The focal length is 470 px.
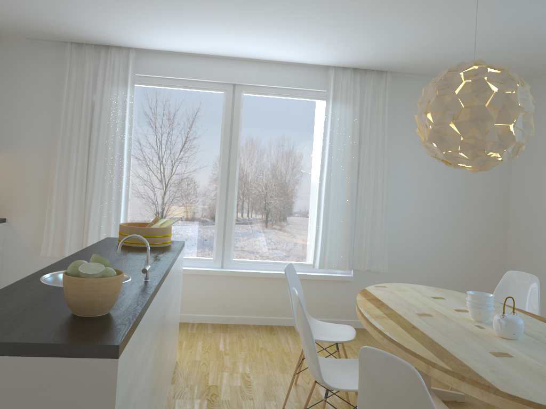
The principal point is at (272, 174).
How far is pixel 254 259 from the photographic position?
4.93 metres

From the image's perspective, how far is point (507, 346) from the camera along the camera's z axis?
7.59 ft

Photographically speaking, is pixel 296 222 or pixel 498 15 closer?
pixel 498 15

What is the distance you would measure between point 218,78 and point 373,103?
5.35ft

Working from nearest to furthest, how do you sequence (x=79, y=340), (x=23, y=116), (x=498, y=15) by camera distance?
(x=79, y=340)
(x=498, y=15)
(x=23, y=116)

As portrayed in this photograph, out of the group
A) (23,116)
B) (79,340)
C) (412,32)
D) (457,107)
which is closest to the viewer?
(79,340)

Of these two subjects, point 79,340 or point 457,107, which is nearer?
point 79,340

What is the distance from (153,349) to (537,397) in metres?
1.59

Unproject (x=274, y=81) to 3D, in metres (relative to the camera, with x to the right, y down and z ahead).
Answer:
(0.01, -0.97, 4.89)

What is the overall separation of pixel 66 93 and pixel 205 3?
202 cm

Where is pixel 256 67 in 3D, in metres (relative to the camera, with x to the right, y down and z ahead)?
(-0.17, -1.11, 4.87)

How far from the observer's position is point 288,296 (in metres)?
4.88

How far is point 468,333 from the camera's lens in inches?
97.9

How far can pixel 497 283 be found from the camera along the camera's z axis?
5120mm

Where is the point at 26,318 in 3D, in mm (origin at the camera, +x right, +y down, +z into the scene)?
(-816, 477, 1561)

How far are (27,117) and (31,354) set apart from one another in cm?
385

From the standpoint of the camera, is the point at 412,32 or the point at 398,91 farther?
the point at 398,91

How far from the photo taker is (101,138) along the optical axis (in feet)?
15.1

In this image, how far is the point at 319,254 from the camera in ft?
15.8

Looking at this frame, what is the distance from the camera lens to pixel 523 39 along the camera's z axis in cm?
368

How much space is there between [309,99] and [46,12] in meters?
2.57

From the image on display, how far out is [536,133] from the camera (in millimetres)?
4783

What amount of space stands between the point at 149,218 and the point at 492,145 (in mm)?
3436
